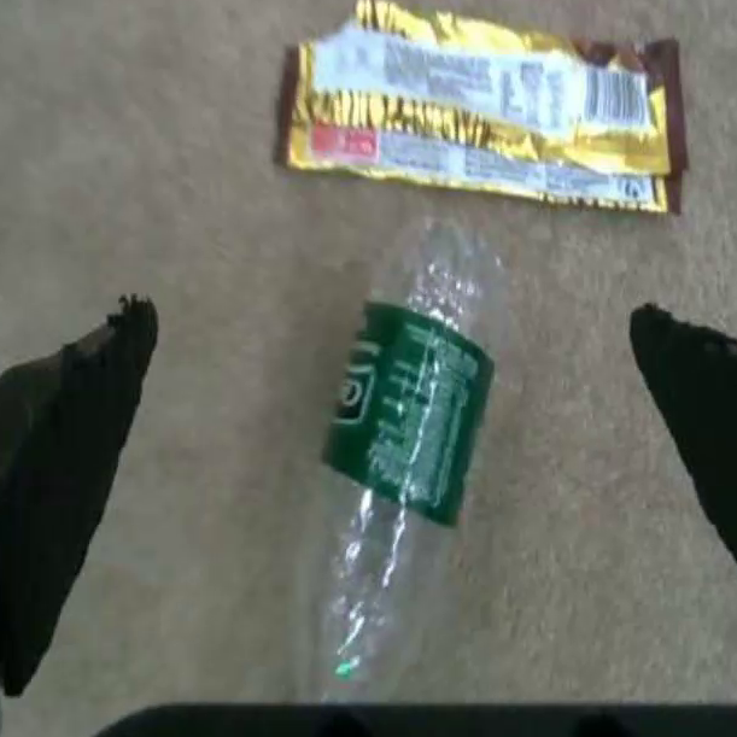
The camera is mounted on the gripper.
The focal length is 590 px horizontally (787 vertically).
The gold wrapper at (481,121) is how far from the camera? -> Roughly 321 millimetres.
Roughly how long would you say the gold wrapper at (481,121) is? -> Somewhere around 210 millimetres.
